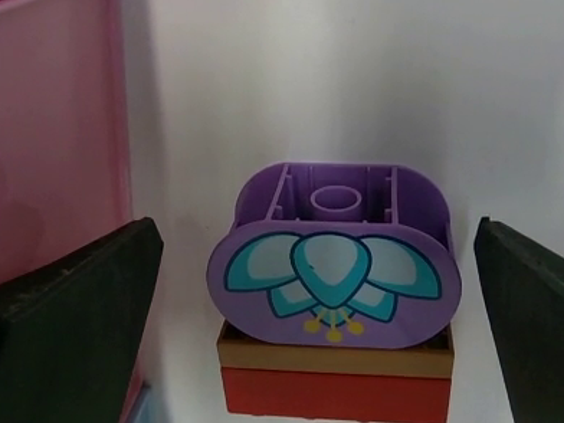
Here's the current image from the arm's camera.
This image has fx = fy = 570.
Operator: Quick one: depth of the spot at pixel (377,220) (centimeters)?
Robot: Approximately 15.3cm.
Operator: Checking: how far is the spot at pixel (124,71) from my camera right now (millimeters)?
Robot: It's 152mm away.
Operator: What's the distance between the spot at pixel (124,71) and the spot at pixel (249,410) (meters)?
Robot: About 0.101m.
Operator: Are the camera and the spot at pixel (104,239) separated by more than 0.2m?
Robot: No
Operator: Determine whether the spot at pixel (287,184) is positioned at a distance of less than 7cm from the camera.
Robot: No
